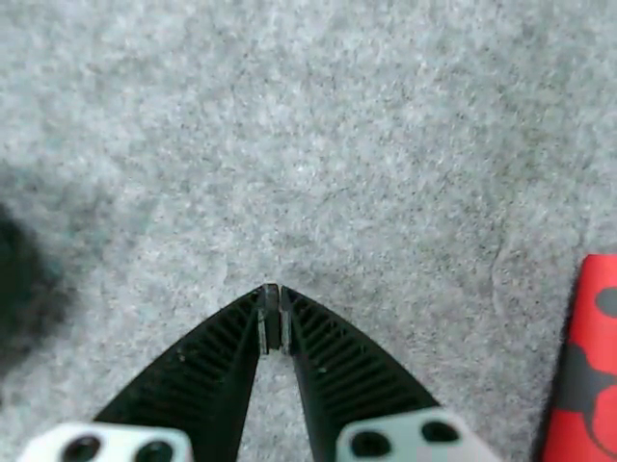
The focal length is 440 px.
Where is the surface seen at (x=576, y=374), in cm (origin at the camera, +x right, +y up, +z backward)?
(8.8, -4.7, -13.8)

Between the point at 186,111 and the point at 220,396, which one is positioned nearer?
the point at 220,396

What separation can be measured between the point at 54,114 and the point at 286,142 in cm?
6.5

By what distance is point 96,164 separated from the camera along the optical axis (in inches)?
4.93

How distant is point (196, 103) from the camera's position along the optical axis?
0.415ft

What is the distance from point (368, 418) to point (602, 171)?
0.119 m

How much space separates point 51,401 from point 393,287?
10.9cm

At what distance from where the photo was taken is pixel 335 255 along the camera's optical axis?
136 mm

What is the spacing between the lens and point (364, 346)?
0.100 m

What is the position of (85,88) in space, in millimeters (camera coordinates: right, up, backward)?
(-59, 39, -123)

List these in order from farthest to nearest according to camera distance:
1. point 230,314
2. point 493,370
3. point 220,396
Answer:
point 493,370
point 230,314
point 220,396

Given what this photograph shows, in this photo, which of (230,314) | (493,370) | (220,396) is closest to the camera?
(220,396)

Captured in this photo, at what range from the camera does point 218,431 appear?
0.081m

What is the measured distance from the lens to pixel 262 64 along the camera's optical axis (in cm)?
12.8

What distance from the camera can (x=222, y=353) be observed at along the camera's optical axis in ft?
0.325

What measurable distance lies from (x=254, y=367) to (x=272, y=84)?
0.261 feet

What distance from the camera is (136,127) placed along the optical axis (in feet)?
0.411

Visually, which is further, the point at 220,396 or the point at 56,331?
the point at 56,331

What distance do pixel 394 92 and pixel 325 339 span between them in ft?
0.252

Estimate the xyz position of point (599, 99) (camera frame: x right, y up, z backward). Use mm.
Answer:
(97, 41, -140)

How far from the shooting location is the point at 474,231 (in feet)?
0.460

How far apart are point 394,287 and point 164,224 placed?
0.241ft

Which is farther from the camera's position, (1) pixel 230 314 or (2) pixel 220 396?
(1) pixel 230 314
